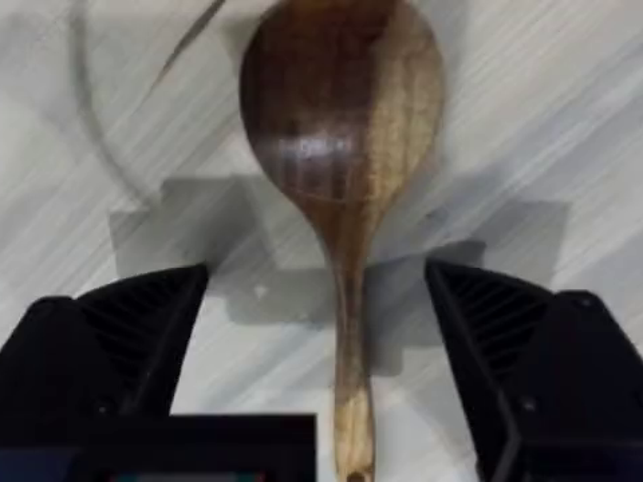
1. Which object lies further away from the lens, the point at (378, 419) or the point at (429, 83)?
The point at (378, 419) is further.
2. How far is the point at (152, 59) from me, looking through this camera in centimetres?
It's 17.3 cm away.
3. Length of the straight line joining the point at (378, 419) and the point at (429, 83) in centimetres?
Roughly 16.1 cm in a straight line.
4. Roughly how far is the point at (606, 154) from the point at (152, 59) in the actual scene in centimetres?
The distance is about 17.7 cm.
5. Determine whether the point at (27, 233) is located at a distance greater than 10 cm from the camera. True or false?
true
